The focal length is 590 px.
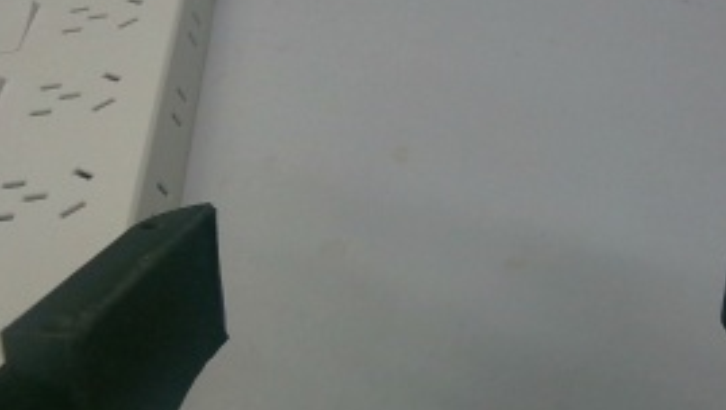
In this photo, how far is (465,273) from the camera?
0.596 ft

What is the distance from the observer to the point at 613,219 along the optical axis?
183 millimetres

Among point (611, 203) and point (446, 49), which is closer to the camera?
point (611, 203)

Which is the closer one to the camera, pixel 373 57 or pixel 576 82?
pixel 576 82

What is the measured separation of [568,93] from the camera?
214 millimetres

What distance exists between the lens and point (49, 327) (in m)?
0.07

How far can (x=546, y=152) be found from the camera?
20.1 centimetres

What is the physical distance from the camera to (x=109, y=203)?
188 mm

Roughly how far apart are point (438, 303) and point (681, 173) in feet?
0.31

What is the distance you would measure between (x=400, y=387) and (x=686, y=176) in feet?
0.38

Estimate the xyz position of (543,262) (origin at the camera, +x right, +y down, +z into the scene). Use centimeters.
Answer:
(5.7, 1.8, 17.9)

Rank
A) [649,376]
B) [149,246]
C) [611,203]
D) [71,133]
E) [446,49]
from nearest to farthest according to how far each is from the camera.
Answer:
[149,246] → [649,376] → [611,203] → [71,133] → [446,49]

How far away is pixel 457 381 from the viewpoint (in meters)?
0.16

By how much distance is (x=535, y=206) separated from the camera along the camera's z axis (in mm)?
190

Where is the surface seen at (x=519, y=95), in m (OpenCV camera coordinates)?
(0.060, -0.042, 0.218)

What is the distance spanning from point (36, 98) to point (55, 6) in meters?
0.05

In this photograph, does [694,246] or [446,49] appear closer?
[694,246]

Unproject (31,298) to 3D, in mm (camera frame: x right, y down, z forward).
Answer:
(-93, 26, 174)

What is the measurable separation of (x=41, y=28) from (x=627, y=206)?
0.23 metres

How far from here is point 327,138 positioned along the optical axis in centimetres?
22.1

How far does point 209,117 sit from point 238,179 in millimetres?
36

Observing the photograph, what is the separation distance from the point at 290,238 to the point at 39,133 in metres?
0.09

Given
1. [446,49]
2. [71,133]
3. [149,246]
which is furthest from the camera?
[446,49]
